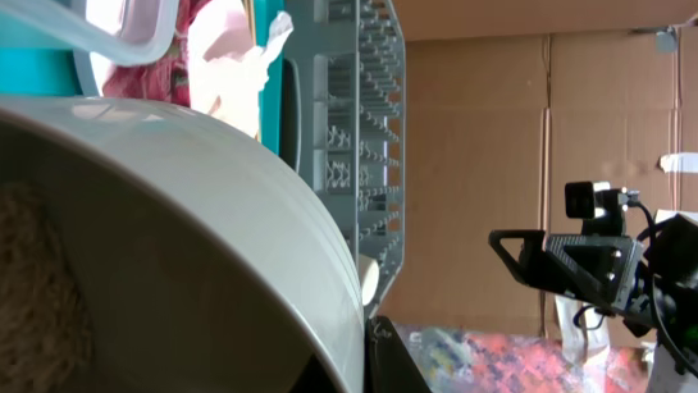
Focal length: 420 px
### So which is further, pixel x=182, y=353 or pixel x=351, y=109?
pixel x=351, y=109

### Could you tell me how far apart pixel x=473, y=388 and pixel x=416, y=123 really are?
728 millimeters

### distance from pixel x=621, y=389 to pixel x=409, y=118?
896 millimeters

